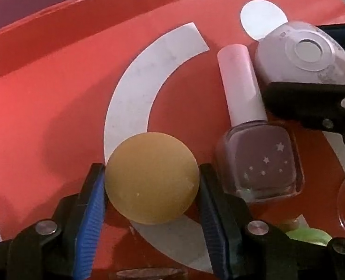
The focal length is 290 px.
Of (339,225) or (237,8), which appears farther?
(237,8)

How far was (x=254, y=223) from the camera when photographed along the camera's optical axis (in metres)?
0.082

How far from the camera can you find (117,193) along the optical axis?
0.108 metres

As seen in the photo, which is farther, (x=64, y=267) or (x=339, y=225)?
(x=339, y=225)

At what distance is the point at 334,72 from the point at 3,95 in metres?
0.165

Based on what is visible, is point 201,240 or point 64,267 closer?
point 64,267

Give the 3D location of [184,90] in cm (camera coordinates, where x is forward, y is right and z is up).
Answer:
(14.2, 0.6, 2.4)

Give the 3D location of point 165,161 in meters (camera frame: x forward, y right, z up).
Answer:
(0.113, -0.003, -0.008)

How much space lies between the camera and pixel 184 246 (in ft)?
0.403

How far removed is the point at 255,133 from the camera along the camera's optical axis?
0.119 m

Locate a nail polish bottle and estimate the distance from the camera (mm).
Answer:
[255, 146], 117 mm

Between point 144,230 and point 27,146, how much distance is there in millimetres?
67

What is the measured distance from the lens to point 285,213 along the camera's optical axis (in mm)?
130

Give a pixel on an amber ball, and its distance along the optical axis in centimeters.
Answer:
(151, 178), 11.0 centimeters

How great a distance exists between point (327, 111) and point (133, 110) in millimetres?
87

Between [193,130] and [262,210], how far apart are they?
5.1 cm

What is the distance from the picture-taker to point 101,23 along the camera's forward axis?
0.139 meters

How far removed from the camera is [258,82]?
139 millimetres

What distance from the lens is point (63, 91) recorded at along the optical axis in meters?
0.135
